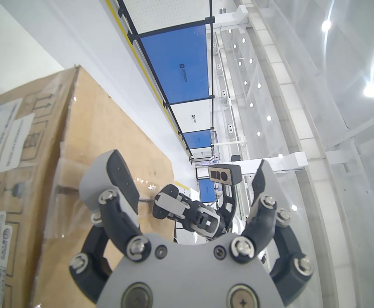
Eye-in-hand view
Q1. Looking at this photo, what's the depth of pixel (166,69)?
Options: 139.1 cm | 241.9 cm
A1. 241.9 cm

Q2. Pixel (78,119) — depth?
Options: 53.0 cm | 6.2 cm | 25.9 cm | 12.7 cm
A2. 12.7 cm

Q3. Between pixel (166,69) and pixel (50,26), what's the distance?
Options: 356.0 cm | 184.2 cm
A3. 184.2 cm

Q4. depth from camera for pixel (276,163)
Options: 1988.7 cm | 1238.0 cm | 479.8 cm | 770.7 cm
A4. 770.7 cm

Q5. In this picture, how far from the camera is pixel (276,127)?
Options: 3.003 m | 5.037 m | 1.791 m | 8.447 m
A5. 8.447 m

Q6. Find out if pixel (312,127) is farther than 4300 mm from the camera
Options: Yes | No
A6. Yes

